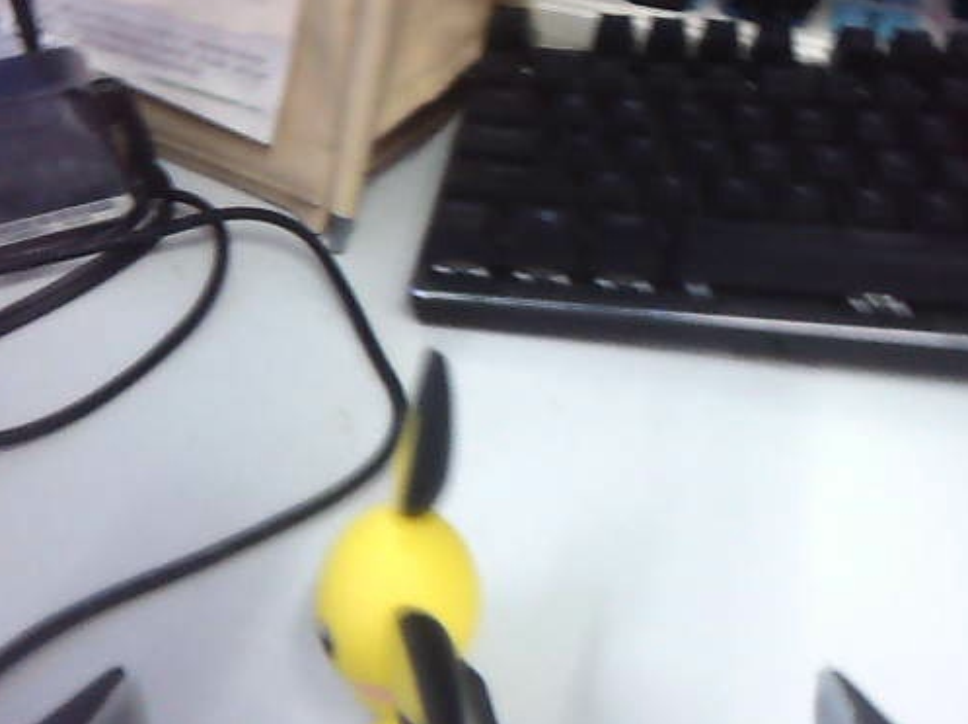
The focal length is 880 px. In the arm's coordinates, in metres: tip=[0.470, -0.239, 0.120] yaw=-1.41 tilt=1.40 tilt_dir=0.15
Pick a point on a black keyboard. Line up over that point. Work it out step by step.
Black keyboard: at (795, 211)
Going straight down, the gripper lands: below the picture
Gap right in the picture ≈ 0.077 m
Gap up in the picture ≈ 0.166 m
Picture right, in the arm's axes = (cos(yaw), sin(yaw)) = (cos(-1.41), sin(-1.41)) = (0.160, -0.987)
Picture up, in the arm's axes = (-sin(yaw), cos(yaw)) = (0.987, 0.160)
Move = gap right * picture right + gap up * picture up = 0.077 * (0.160, -0.987) + 0.166 * (0.987, 0.160) = (0.176, -0.049) m
New position = tip + move = (0.470, -0.239) + (0.176, -0.049) = (0.646, -0.288) m
Distance to move = sqrt(0.176^2 + (-0.049)^2) = 0.183 m
Already lined up (within 0.02 m)? 0.183 >= 0.02, so no
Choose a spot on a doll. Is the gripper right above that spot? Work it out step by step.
Doll: at (408, 608)
Going straight down, the gripper lands: below the picture
Gap right in the picture ≈ -0.014 m
Gap up in the picture ≈ 0.033 m
Picture right, in the arm's axes = (cos(yaw), sin(yaw)) = (cos(-1.41), sin(-1.41)) = (0.160, -0.987)
Picture up, in the arm's axes = (-sin(yaw), cos(yaw)) = (0.987, 0.160)
Move = gap right * picture right + gap up * picture up = -0.014 * (0.160, -0.987) + 0.033 * (0.987, 0.160) = (0.030, 0.019) m
New position = tip + move = (0.470, -0.239) + (0.030, 0.019) = (0.500, -0.220) m
Distance to move = sqrt(0.030^2 + 0.019^2) = 0.036 m
Lined up (within 0.02 m)? 0.036 >= 0.02, so no
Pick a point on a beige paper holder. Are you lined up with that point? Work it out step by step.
Beige paper holder: at (369, 18)
Going straight down, the gripper lands: below the picture
Gap right in the picture ≈ -0.048 m
Gap up in the picture ≈ 0.210 m
Picture right, in the arm's axes = (cos(yaw), sin(yaw)) = (cos(-1.41), sin(-1.41)) = (0.160, -0.987)
Picture up, in the arm's axes = (-sin(yaw), cos(yaw)) = (0.987, 0.160)
Move = gap right * picture right + gap up * picture up = -0.048 * (0.160, -0.987) + 0.210 * (0.987, 0.160) = (0.200, 0.081) m
New position = tip + move = (0.470, -0.239) + (0.200, 0.081) = (0.670, -0.158) m
Distance to move = sqrt(0.200^2 + 0.081^2) = 0.216 m
Lined up (within 0.02 m)? 0.216 >= 0.02, so no
